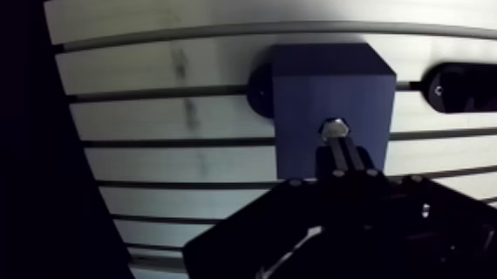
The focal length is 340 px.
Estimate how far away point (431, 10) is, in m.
0.238
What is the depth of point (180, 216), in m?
0.338
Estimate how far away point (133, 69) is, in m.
0.259
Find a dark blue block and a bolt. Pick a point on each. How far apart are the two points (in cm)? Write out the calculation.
Dark blue block: pixel (334, 78), depth ≈ 19.2 cm
Bolt: pixel (332, 125), depth ≈ 20.5 cm
Gap in the image plane ≈ 2.8 cm
Depth gap = 20.5 - 19.2 = 1.3 cm
Distance = √(gap in the image plane² + depth gap²) = √(2.8² + 1.3²) = 3.1 cm
